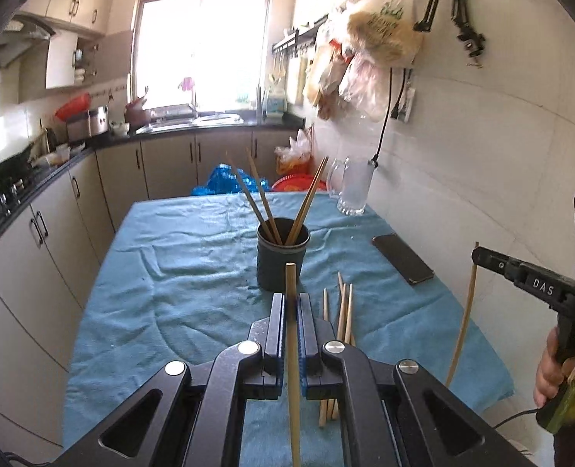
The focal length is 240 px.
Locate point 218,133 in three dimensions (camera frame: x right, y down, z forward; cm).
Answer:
(-43.1, -62.7, 135.8)

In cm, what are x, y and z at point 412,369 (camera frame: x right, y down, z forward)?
(4.1, 4.5, 6.1)

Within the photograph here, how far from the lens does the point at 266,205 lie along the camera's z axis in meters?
0.377

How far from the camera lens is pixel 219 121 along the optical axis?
1439 millimetres

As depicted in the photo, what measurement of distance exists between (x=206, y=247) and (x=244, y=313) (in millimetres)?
185

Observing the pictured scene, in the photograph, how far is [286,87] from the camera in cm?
163.7

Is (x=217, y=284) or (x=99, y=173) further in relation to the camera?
(x=99, y=173)

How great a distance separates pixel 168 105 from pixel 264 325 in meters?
2.162

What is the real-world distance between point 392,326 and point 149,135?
1.558m

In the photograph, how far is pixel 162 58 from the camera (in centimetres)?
137.8

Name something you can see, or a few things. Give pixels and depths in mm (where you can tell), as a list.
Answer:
- dark round holder (282, 258)
- black phone (404, 258): 487 mm
- glass mug (353, 186)
- upright chopstick (292, 368)
- blue cloth (177, 275): 392 mm

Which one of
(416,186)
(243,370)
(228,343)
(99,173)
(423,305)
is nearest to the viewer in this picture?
(243,370)

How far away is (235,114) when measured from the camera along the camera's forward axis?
67.72 inches

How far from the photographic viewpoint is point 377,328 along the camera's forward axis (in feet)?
1.106

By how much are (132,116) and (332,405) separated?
1961 millimetres

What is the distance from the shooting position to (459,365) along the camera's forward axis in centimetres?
26.5

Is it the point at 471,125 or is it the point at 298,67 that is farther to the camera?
the point at 298,67

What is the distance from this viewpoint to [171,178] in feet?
4.634
